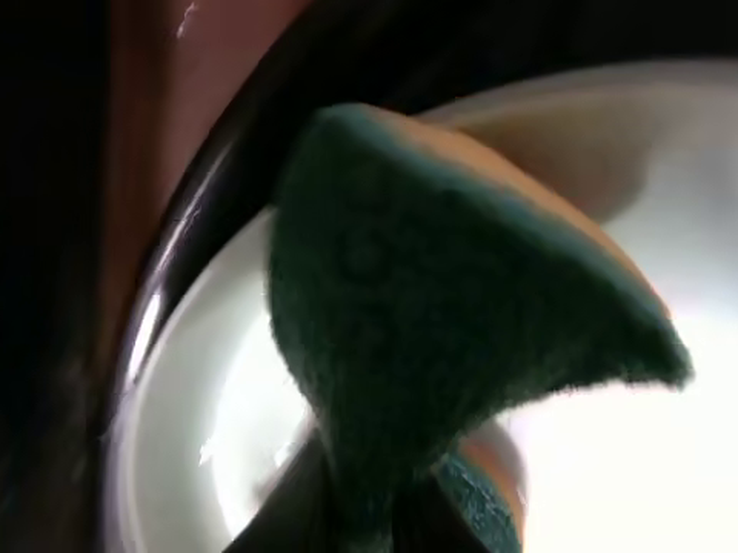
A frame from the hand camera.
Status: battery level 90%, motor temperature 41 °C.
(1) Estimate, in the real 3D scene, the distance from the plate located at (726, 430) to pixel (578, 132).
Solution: 80 millimetres
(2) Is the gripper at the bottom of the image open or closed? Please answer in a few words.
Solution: Closed on the green item
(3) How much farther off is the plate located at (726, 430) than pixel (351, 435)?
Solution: 41 millimetres
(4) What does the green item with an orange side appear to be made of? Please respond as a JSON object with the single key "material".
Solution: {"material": "sponge with a rough scouring layer"}
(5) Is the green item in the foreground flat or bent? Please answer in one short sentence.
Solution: The green item is bent.
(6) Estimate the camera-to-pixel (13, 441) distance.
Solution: 127 millimetres
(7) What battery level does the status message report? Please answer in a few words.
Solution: 90%
